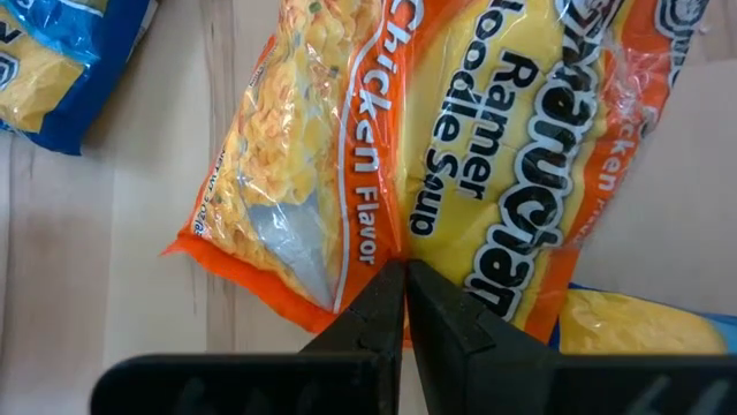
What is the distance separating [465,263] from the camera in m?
0.09

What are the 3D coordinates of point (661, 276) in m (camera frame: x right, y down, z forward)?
(0.081, 0.018, 0.102)

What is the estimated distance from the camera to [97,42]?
13.7 centimetres

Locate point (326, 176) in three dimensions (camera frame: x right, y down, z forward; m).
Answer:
(-0.012, -0.009, 0.096)

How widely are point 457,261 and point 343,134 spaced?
0.04 meters

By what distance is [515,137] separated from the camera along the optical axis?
0.272ft

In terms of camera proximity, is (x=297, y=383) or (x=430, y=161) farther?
(x=430, y=161)

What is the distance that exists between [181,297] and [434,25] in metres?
0.12

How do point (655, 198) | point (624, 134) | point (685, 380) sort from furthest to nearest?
point (655, 198) > point (624, 134) > point (685, 380)

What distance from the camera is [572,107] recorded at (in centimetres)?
8.0

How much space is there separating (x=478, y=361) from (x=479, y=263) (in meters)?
0.04

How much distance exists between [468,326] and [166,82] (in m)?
0.15

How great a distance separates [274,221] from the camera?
10.1cm

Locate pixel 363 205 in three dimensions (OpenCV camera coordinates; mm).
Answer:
(-2, -1, 96)

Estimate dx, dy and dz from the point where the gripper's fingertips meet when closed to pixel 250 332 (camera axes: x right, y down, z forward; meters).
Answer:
(-0.051, 0.022, 0.017)

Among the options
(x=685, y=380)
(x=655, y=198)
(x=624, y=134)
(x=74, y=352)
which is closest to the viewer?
(x=685, y=380)

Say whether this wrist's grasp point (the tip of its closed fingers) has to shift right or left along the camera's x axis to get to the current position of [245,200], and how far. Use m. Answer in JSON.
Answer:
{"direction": "left", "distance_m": 0.045}

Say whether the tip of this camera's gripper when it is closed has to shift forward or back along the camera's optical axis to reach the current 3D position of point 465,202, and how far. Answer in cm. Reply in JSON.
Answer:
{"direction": "back", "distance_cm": 2.0}

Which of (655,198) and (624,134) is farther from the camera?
(655,198)

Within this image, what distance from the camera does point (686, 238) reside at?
0.10 metres

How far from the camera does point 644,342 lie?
8.7cm

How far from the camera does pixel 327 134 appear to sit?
0.10 metres

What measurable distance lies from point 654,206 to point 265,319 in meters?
0.12

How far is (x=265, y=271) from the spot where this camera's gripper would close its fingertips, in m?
0.04

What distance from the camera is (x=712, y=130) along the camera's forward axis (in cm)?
10.5

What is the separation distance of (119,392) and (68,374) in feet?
0.48

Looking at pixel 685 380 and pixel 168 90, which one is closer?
pixel 685 380
